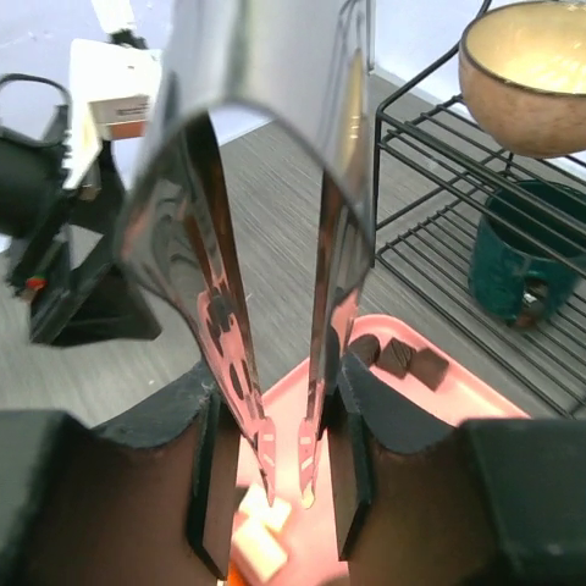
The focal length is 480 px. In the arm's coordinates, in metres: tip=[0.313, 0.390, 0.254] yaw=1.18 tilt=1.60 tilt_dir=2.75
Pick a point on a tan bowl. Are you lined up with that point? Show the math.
Tan bowl: at (567, 62)
Going straight down, the gripper lands at: (322, 545)
Error right in the image ≈ 0.183 m
Error up in the image ≈ 0.242 m
Image right, in the arm's axes = (cos(yaw), sin(yaw)) = (cos(1.18), sin(1.18)) = (0.381, 0.925)
Image up, in the arm's axes = (-sin(yaw), cos(yaw)) = (-0.925, 0.381)
Move = error right · image right + error up · image up = 0.183 · (0.381, 0.925) + 0.242 · (-0.925, 0.381) = (-0.154, 0.261) m
Goal = tip + move = (0.313, 0.390) + (-0.154, 0.261) = (0.159, 0.651) m
Length of the move = √((-0.154)² + 0.261²) = 0.303 m
Lined up (within 0.02 m)? 0.303 ≥ 0.02, so no
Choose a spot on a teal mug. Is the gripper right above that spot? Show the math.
Teal mug: at (536, 261)
Going straight down, the gripper lands at: (322, 545)
Error right in the image ≈ 0.160 m
Error up in the image ≈ 0.152 m
Image right, in the arm's axes = (cos(yaw), sin(yaw)) = (cos(1.18), sin(1.18)) = (0.381, 0.925)
Image up, in the arm's axes = (-sin(yaw), cos(yaw)) = (-0.925, 0.381)
Move = error right · image right + error up · image up = 0.160 · (0.381, 0.925) + 0.152 · (-0.925, 0.381) = (-0.080, 0.206) m
Goal = tip + move = (0.313, 0.390) + (-0.080, 0.206) = (0.233, 0.596) m
Length of the move = √((-0.080)² + 0.206²) = 0.221 m
Lined up (within 0.02 m)? 0.221 ≥ 0.02, so no
